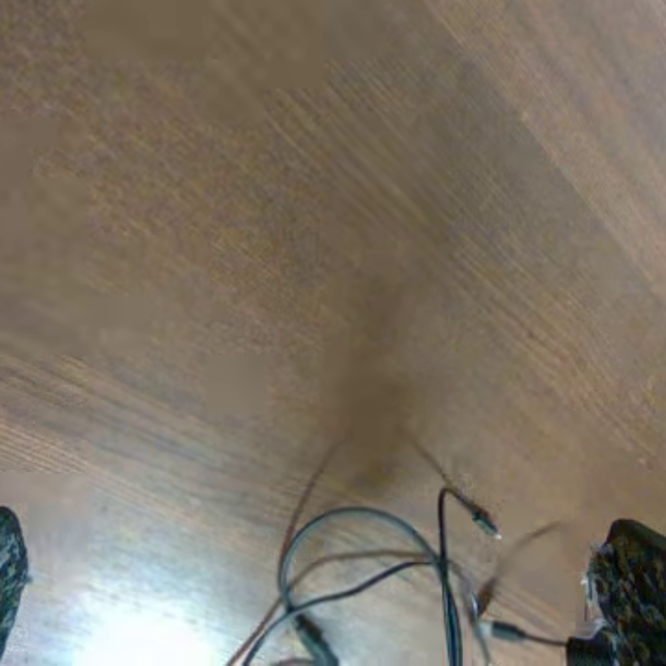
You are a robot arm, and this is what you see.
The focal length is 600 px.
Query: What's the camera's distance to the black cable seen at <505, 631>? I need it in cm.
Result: 44.4 cm
